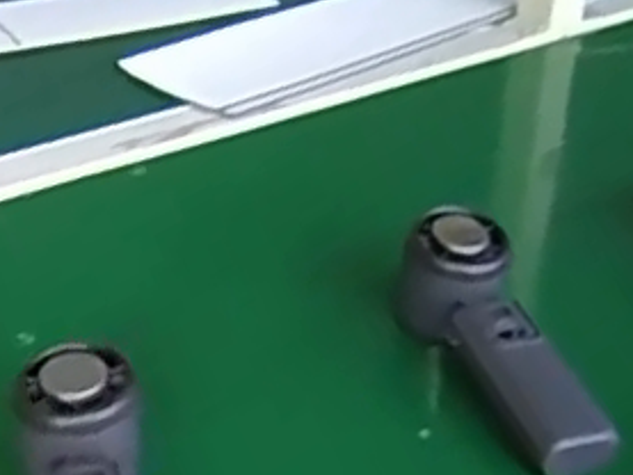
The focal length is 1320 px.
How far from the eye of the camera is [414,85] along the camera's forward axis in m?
1.060

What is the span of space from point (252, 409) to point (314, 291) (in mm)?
93

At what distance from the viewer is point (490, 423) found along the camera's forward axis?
674mm

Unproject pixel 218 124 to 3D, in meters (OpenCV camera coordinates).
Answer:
(-0.069, -0.079, 0.922)

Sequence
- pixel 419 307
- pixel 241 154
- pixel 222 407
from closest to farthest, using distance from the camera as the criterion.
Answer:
pixel 419 307 → pixel 222 407 → pixel 241 154

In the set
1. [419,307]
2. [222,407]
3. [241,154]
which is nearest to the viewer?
[419,307]

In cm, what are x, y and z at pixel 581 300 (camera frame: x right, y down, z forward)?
(22.6, 5.2, 116.5)

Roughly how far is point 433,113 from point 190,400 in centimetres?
35.2

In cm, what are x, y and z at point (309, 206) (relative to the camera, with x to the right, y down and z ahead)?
(-0.5, -2.1, 90.9)

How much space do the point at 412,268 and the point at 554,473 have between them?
5.42 inches

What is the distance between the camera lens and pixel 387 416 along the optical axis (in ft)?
2.553

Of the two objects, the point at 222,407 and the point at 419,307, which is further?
the point at 222,407

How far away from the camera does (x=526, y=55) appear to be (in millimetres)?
1114

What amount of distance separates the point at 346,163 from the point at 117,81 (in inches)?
7.13

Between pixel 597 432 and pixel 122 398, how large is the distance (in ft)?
0.720

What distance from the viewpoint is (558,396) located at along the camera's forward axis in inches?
25.49

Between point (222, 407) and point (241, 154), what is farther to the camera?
point (241, 154)

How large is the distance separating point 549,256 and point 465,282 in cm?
50.9

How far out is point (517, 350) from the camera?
0.666 meters

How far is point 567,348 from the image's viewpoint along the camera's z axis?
118.4 centimetres

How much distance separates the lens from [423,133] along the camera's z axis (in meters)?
1.048

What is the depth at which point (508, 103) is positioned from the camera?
113.0cm
